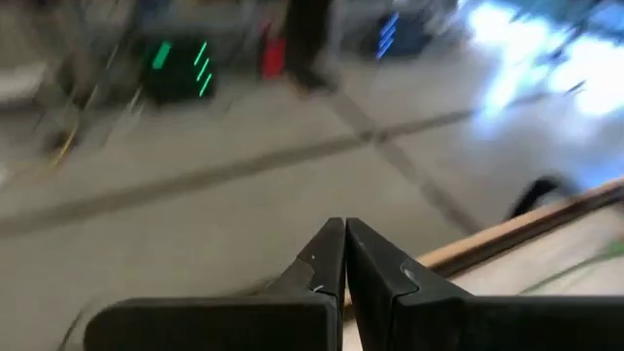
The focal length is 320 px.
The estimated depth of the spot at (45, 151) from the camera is 194 cm.
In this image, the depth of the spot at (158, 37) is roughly 215 cm.
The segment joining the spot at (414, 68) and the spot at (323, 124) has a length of 163 cm.
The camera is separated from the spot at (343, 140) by 225 cm.
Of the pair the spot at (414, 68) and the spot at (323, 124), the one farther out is the spot at (414, 68).
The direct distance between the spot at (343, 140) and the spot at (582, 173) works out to 169 cm.
